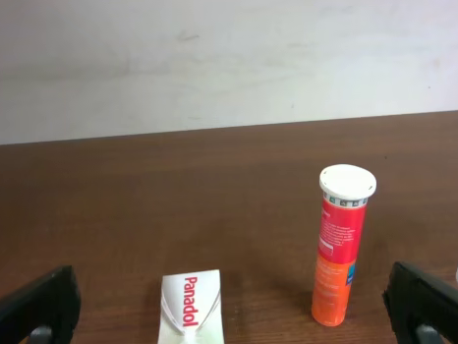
Forward gap along the gripper's axis between gripper tips and the box at pixel column 191, row 307? Measure in cm.
10.4

Forward gap along the gripper's axis between gripper tips and the tube at pixel column 342, row 247? Measure in cm.
9.8

The tube at pixel column 342, row 247 is to the right of the end effector, true?
Yes.

Say the move that gets the fingers lined up with the box at pixel column 191, row 307. Measure in cm. Use signs: + is right and down.
[-3.4, +13.4]

